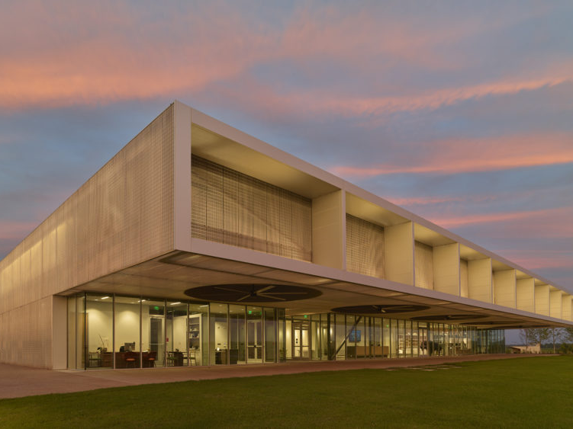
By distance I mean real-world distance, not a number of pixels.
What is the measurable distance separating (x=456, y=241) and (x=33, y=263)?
26.6m

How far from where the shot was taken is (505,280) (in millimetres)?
43521

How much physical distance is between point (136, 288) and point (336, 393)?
1110cm

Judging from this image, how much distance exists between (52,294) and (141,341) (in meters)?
5.20

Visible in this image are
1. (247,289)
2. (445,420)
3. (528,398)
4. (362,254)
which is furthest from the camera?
(362,254)

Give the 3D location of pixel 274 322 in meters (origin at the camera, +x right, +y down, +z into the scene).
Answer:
(-0.72, 6.35, 27.50)

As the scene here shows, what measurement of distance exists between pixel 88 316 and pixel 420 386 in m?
14.6

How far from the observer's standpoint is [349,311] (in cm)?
3255

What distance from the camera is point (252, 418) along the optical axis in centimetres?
843

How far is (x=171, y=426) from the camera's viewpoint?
25.4 ft

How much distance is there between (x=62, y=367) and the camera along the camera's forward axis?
21.7 metres

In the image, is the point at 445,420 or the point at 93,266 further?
the point at 93,266

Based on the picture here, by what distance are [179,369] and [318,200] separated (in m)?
9.81

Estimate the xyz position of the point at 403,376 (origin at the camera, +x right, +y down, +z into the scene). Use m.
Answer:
(4.16, 5.80, 16.77)

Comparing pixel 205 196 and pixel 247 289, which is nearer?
pixel 205 196

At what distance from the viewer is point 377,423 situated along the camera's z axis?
26.8ft

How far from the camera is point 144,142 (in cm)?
1518

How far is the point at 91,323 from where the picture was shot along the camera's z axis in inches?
817

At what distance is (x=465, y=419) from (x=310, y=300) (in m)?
16.7

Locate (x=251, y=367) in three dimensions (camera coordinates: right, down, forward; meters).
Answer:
(-1.69, 7.36, 22.52)

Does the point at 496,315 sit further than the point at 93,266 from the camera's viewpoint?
Yes

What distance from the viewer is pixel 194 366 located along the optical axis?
22512 millimetres

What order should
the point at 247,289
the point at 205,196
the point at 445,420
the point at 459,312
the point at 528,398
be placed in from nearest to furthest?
the point at 445,420 < the point at 528,398 < the point at 205,196 < the point at 247,289 < the point at 459,312
